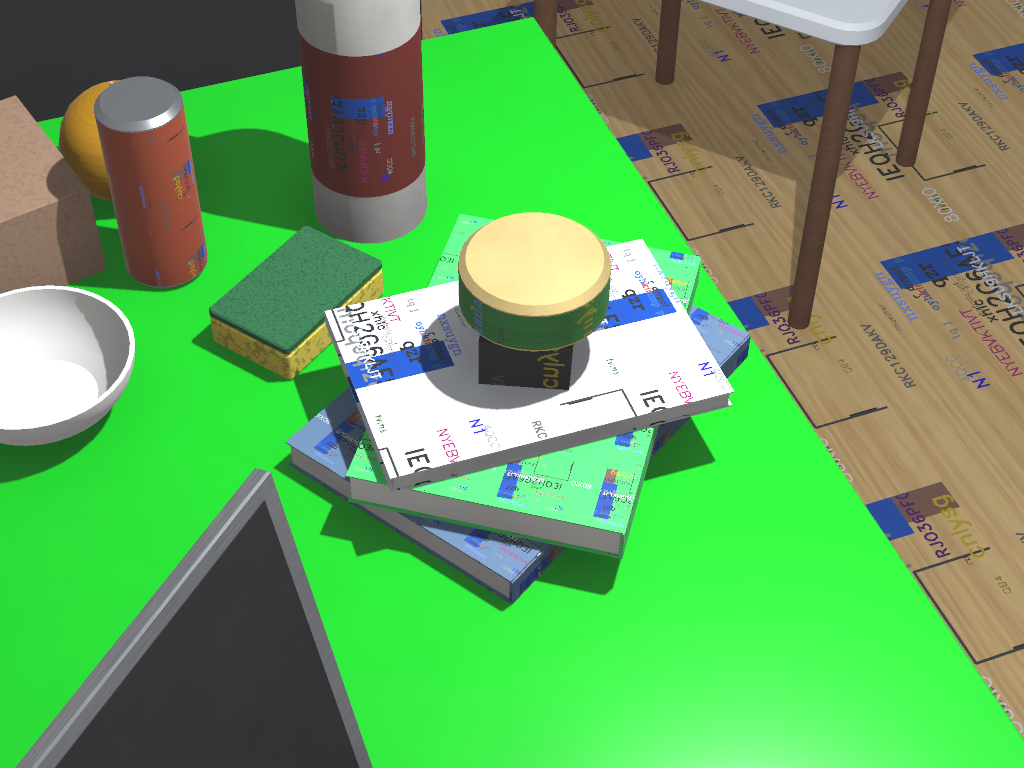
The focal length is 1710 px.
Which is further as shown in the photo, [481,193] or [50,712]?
[481,193]

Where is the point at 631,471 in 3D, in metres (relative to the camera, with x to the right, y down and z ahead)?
(0.066, 0.048, 0.947)

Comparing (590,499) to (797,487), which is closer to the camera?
(590,499)

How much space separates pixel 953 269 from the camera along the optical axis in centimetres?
226.6

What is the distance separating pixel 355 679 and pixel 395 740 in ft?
0.142

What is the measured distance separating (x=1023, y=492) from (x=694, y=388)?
1.144 m

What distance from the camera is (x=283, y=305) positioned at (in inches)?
41.60

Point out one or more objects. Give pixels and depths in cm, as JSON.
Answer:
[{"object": "can", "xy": [152, 180], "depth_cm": 104.0}, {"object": "bowl", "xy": [59, 362], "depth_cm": 105.5}]

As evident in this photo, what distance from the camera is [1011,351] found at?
7.087ft

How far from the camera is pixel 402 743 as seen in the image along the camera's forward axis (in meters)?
0.874

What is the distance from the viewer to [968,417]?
6.826 ft

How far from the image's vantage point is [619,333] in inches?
39.56

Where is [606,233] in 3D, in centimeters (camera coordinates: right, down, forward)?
(6.3, -10.1, 114.9)

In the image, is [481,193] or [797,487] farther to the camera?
[481,193]

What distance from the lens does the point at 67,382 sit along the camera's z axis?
1043mm

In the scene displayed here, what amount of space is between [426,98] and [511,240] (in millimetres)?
327

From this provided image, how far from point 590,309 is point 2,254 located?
1.259 feet

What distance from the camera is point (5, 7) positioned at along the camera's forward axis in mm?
1512
